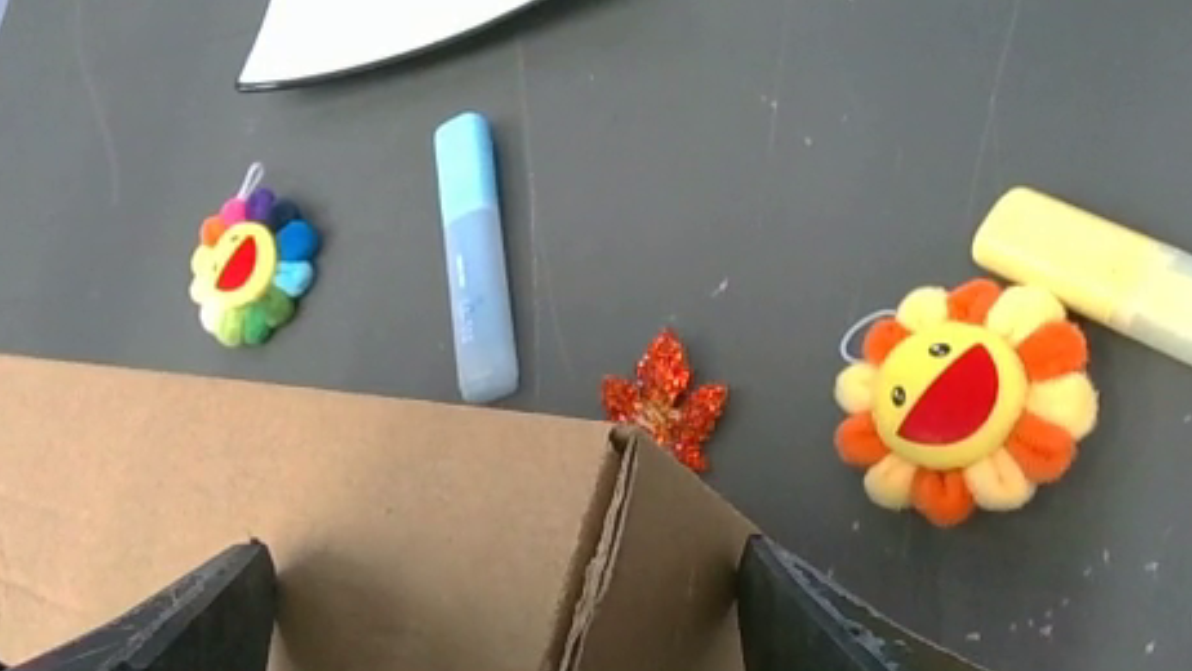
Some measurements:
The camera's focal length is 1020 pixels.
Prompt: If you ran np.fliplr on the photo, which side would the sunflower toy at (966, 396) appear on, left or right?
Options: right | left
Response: left

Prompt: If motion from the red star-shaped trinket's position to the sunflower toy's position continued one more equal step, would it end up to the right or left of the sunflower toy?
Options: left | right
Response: right

